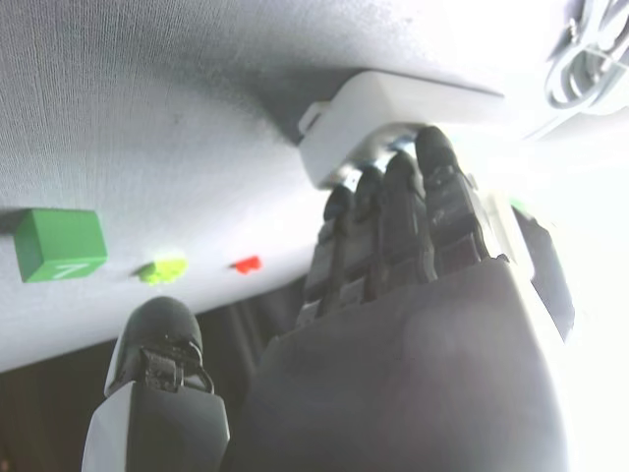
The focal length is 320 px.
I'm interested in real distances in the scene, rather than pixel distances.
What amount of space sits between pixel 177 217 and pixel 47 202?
85 mm

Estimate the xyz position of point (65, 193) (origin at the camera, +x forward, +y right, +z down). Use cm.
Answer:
(15.8, -13.4, -2.9)

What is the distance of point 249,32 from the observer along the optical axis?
115 millimetres

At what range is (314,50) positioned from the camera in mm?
135

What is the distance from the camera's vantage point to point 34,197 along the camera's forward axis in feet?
0.49

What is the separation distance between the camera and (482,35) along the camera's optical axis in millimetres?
169

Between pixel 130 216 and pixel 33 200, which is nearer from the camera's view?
pixel 33 200

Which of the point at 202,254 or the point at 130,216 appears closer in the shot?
the point at 130,216

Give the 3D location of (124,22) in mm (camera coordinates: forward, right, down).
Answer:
(93, -63, -68)

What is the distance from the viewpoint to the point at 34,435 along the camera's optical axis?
61.0cm

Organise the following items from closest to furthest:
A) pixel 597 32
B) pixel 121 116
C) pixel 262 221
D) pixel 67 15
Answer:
pixel 67 15, pixel 121 116, pixel 597 32, pixel 262 221

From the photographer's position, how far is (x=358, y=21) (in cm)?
12.9

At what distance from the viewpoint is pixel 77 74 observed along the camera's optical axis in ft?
0.34

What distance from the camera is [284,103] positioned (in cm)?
16.1

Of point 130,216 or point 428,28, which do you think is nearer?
point 428,28

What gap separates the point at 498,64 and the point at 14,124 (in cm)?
24.7

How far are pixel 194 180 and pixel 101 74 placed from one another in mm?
92

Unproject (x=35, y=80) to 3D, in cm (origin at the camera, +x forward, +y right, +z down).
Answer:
(9.8, -9.4, -5.4)

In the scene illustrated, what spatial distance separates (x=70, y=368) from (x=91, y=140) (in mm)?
761

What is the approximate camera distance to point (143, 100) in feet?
0.41

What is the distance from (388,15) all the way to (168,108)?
9.9 cm

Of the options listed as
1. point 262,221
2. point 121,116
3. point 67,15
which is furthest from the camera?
point 262,221

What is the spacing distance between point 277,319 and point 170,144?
893 mm
